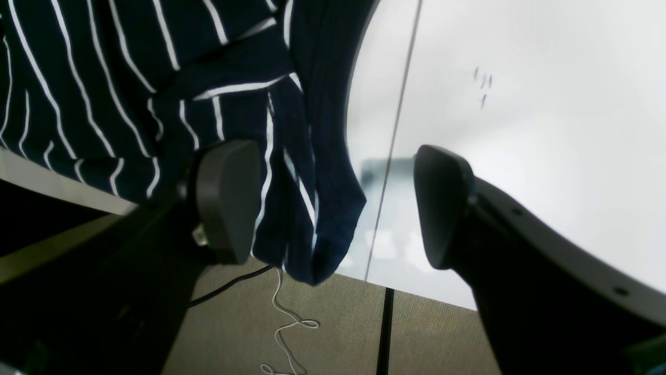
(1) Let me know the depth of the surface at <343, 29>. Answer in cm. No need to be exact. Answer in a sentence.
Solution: The distance from the camera to the surface at <343, 29> is 13 cm.
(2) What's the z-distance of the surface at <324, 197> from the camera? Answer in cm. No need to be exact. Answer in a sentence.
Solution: The surface at <324, 197> is at a depth of 15 cm.
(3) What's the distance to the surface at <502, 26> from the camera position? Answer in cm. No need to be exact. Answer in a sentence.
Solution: Measured from the camera, the surface at <502, 26> is 12 cm away.
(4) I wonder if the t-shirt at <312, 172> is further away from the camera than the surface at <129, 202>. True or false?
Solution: False.
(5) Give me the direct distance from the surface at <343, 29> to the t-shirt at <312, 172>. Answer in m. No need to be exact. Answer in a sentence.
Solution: The t-shirt at <312, 172> lies at a distance from the surface at <343, 29> of about 0.07 m.
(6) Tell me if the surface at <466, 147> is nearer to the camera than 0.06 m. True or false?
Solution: False.
